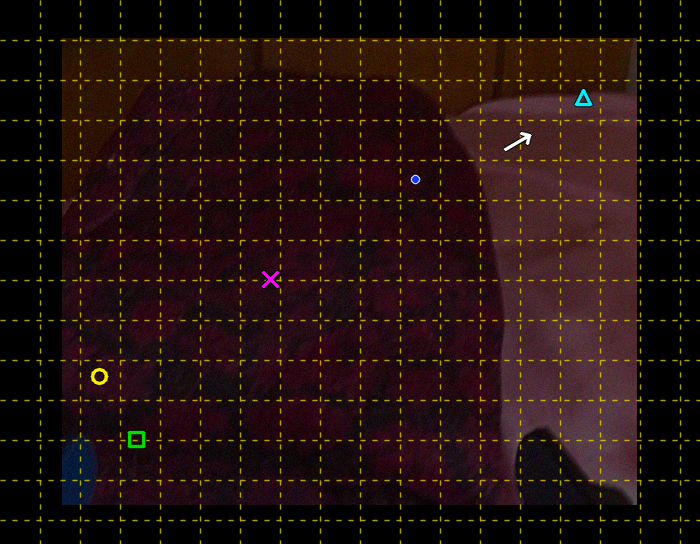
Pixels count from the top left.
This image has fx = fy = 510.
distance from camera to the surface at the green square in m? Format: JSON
{"estimate_m": 0.151}
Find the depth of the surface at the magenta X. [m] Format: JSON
{"estimate_m": 0.174}
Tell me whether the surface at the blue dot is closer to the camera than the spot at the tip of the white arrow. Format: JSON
{"estimate": true}
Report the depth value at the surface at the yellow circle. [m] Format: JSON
{"estimate_m": 0.145}
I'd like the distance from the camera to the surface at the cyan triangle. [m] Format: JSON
{"estimate_m": 0.742}
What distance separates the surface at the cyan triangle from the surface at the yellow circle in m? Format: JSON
{"estimate_m": 0.823}
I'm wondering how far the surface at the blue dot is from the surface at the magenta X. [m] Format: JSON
{"estimate_m": 0.095}
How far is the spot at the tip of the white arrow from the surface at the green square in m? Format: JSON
{"estimate_m": 0.595}
